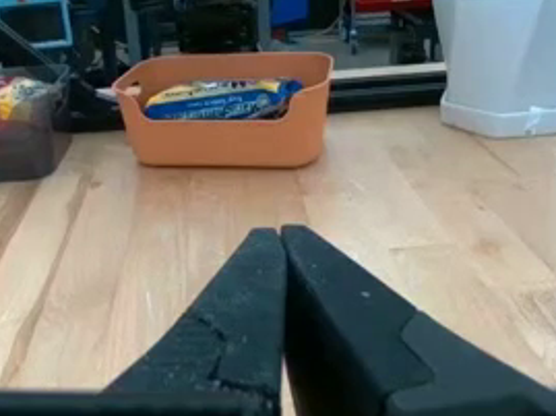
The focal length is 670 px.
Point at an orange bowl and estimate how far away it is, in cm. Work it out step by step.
Position in the image: (224, 112)
Edges: (120, 109), (325, 109)
Size in pixels = 325 - 120 = 205 px
Actual size: about 18.5 cm
Depth = focal length * actual size / size in pixels = 670 * 18.5 / 205 = 60.5 cm
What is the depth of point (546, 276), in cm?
41.2
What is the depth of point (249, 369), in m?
0.061
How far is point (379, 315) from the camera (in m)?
0.072
